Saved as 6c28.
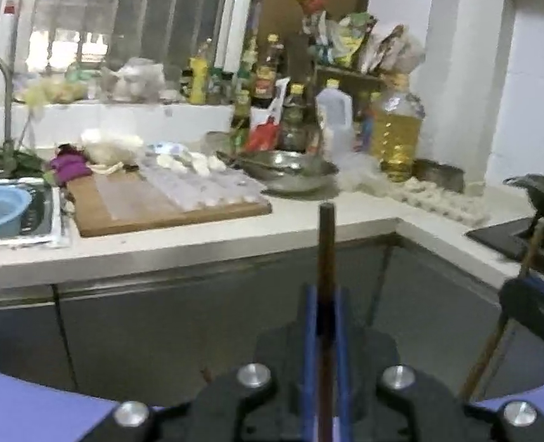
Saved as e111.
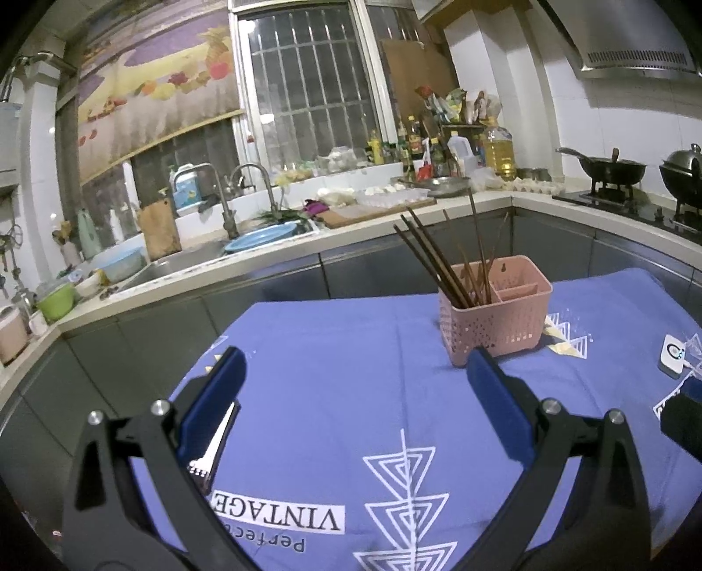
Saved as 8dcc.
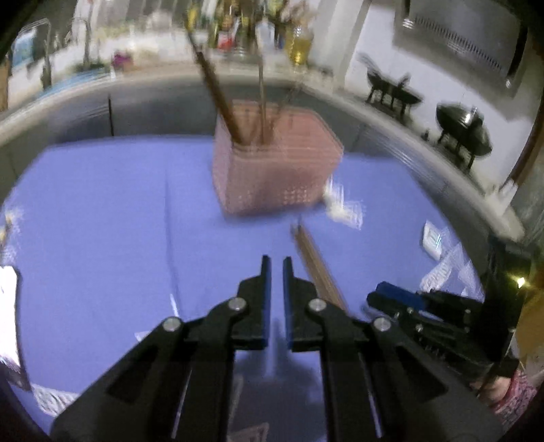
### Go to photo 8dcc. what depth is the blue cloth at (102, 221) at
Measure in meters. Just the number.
0.208

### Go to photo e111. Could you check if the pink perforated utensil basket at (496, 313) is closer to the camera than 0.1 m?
No

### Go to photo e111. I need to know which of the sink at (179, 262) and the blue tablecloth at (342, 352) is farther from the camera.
sink

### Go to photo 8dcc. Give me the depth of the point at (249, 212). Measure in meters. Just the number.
0.283

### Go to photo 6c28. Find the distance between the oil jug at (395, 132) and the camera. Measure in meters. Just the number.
1.051

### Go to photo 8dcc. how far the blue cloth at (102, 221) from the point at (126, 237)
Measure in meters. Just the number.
0.052

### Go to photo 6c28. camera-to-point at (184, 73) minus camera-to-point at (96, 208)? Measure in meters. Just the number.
0.424

